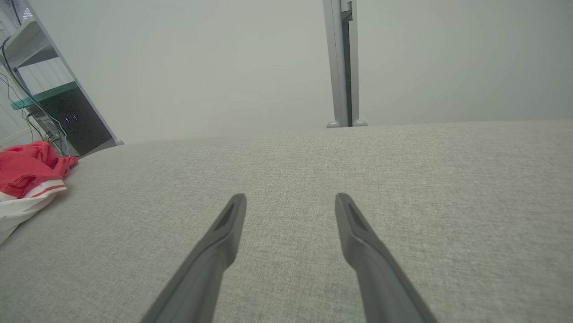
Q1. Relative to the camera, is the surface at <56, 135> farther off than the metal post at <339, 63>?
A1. Yes

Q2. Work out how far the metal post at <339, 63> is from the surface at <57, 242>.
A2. 23.3 in

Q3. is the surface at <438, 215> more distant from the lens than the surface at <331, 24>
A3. No

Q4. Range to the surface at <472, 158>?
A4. 7.3 in

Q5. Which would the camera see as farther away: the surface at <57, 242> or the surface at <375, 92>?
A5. The surface at <375, 92>

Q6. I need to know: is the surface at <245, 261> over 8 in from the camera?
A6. No

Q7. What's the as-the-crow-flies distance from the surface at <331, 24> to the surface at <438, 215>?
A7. 20.0 in

